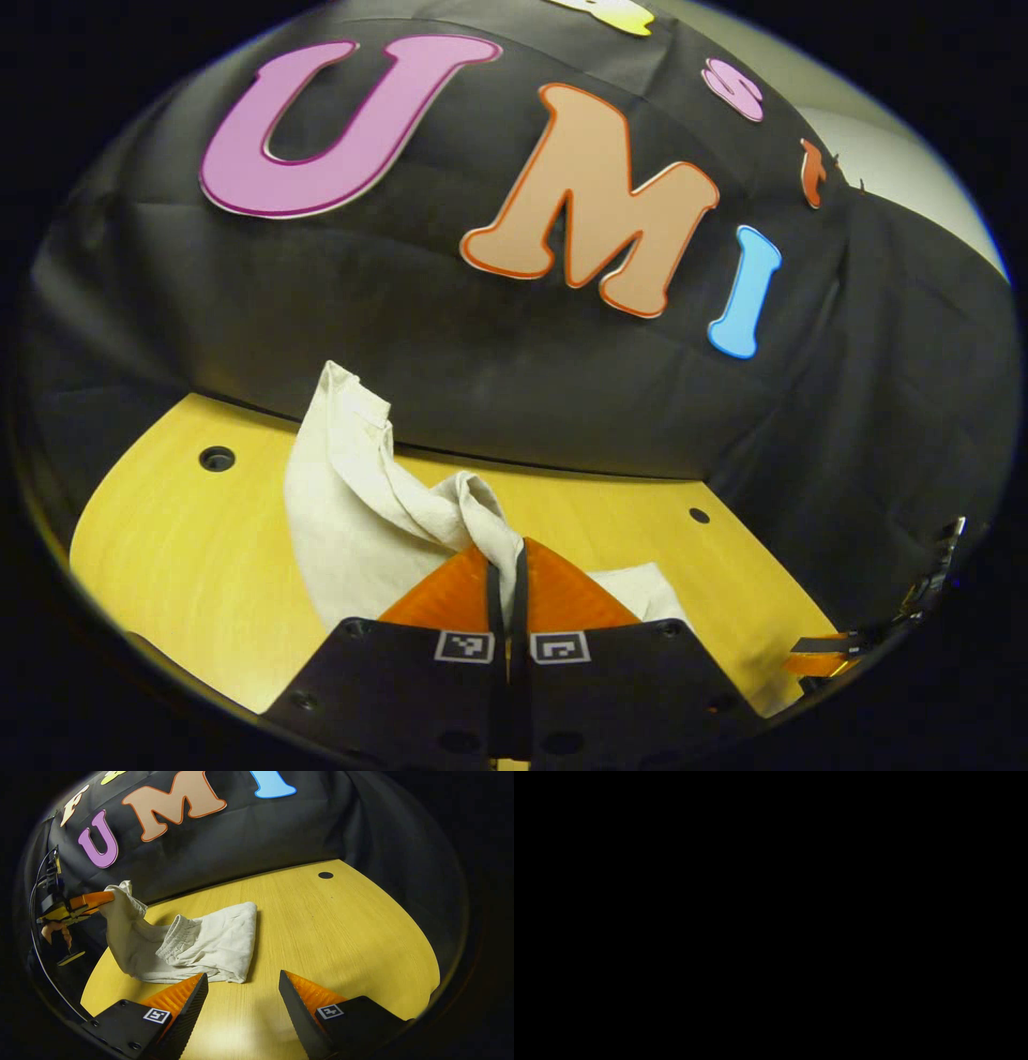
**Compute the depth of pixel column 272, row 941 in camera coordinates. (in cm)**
32.7

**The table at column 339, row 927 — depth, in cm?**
30.3

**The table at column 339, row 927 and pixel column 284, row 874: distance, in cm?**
34.1

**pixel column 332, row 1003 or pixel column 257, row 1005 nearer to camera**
pixel column 332, row 1003

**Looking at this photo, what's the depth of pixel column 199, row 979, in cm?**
12.5

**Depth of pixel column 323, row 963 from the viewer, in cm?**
25.0

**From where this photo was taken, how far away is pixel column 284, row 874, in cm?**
56.1

